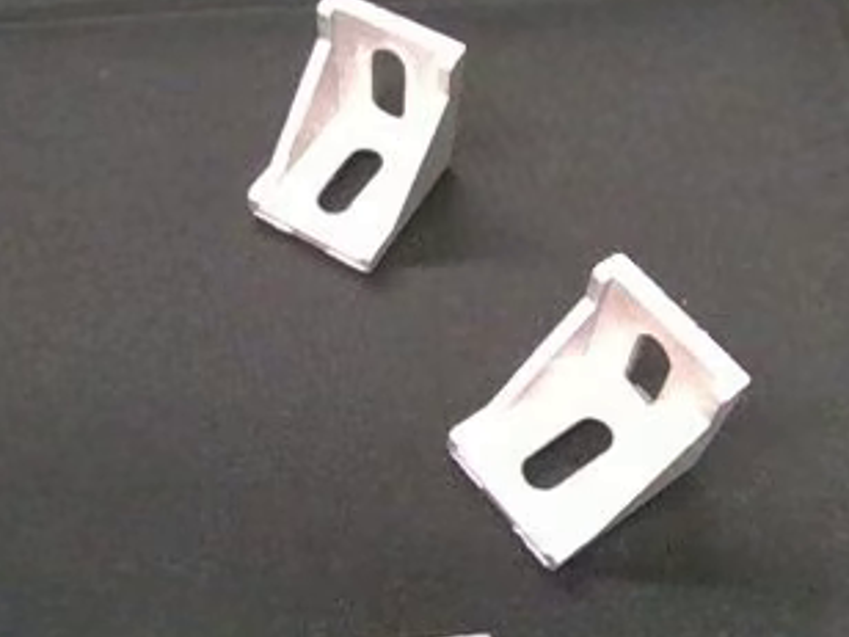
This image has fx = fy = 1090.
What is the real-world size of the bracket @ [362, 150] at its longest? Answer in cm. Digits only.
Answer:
5.5
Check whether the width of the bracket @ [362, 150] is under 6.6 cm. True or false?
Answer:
true
